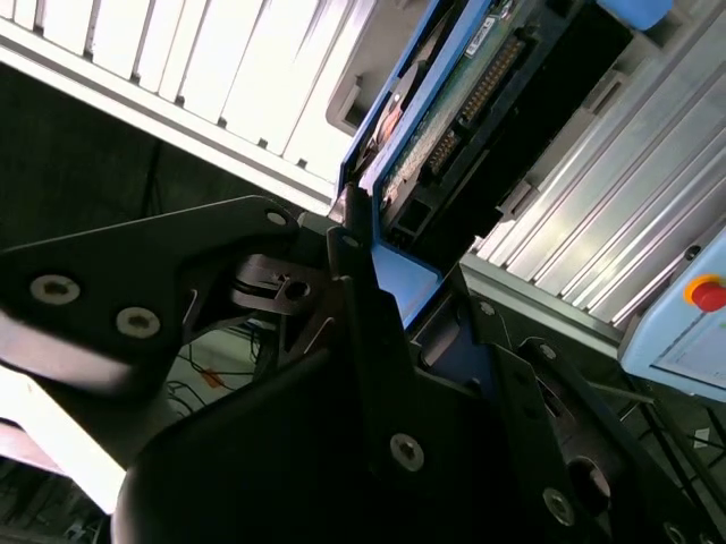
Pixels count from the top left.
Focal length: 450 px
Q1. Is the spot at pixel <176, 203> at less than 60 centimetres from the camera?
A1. no

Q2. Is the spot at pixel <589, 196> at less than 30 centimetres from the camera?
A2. no

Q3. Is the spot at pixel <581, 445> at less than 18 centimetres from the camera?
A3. yes

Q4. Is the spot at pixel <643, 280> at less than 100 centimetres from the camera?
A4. yes

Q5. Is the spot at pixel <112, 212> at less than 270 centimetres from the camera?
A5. yes

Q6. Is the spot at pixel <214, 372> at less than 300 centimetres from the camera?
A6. yes

